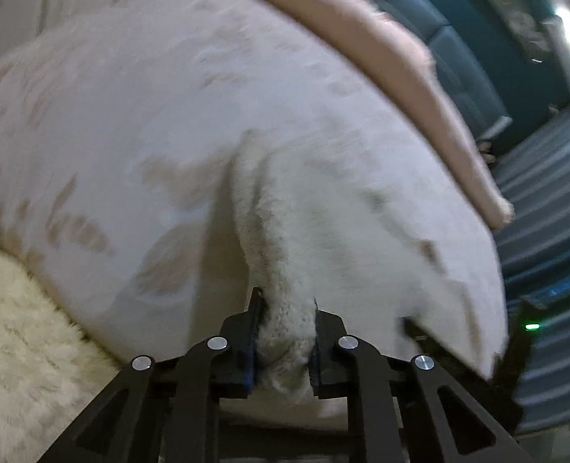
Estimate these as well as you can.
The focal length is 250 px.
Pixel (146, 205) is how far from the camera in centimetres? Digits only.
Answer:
15.9
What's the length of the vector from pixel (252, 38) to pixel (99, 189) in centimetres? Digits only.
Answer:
41.6
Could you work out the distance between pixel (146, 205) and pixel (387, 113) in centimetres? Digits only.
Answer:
70.8
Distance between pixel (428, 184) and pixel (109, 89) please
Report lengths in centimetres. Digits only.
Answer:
69.8
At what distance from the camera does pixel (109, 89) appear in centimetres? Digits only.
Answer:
16.7
